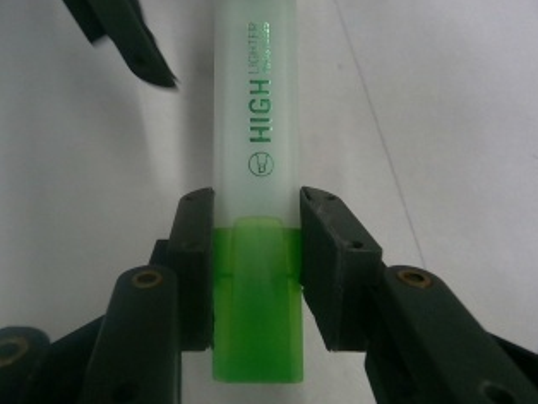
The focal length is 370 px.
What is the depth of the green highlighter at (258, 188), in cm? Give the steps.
Real size: about 1.9 cm
Edges: (216, 188), (297, 188)
Size in pixels = 297 - 216 = 81 px
Distance from the camera = focal length * real size / size in pixels = 370 * 1.9 / 81 = 8.7 cm
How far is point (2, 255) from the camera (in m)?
0.13
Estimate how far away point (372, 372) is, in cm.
7.0
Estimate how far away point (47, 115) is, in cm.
14.7
